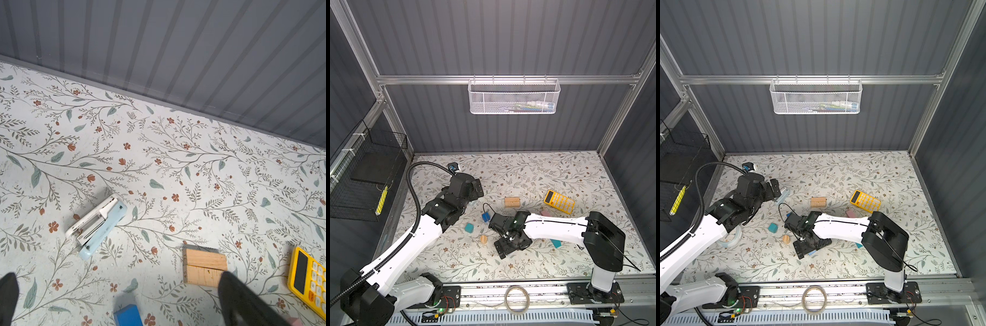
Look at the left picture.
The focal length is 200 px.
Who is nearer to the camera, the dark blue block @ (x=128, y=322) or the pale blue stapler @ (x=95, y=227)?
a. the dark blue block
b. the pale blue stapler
a
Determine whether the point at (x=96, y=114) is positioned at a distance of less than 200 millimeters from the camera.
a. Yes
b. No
b
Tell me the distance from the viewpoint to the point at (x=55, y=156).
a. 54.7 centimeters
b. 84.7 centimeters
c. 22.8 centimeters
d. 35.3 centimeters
d
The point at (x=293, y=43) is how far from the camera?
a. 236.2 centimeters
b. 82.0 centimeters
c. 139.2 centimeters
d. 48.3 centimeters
d
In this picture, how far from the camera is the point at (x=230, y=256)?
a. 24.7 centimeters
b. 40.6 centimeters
b
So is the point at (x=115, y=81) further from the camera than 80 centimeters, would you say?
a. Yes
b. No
b
